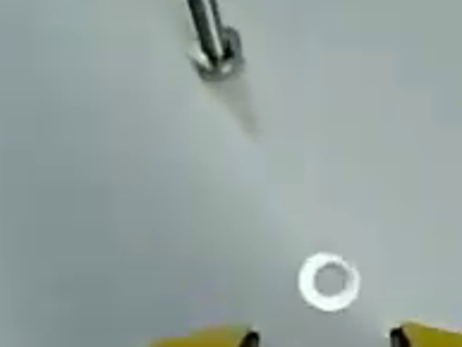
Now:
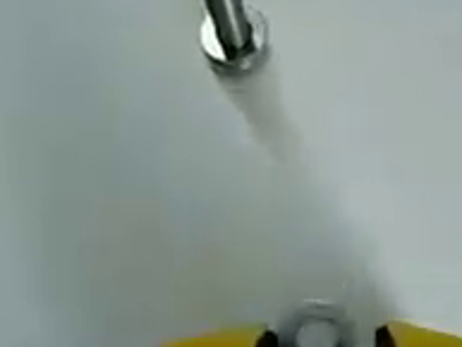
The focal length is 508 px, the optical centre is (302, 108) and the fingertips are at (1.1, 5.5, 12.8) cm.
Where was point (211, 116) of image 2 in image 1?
[204, 114]
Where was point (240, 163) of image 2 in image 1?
[231, 159]
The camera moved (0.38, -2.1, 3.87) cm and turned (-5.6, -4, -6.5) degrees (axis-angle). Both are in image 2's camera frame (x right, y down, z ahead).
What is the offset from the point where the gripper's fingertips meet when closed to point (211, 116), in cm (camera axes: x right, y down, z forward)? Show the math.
In image 1: (204, 114)
Lens distortion: small
Without the rotation = (204, 114) rotated by (5.6, 4, 6.5) degrees = (243, 55)
Disparity in y = 55 - 116 = -61 px
Pixels from centre = 55 - 108 = -53 px
Depth = (focal length · move down - pixels from centre · move ahead) / disparity = (508 · (-2.1) - (-53) · 3.87) / (-61) = (-1066.8 - (-205.11)) / (-61) = -861.69 / (-61) = 14.1 cm
Right of the camera = (x - centre x) · depth / focal length = (211 - 302) · 14.1 / 508 = -2.5 cm
Down from the camera = (y - centre y) · depth / focal length = (116 - 108) · 14.1 / 508 = 0.2 cm
From the fingertips = (right, down, depth) - fingertips = (-2.5, 0.2, 14.1) - (1.1, 5.5, 12.8) = (-3.6, -5.3, 1.3) cm
Between the fingers? no
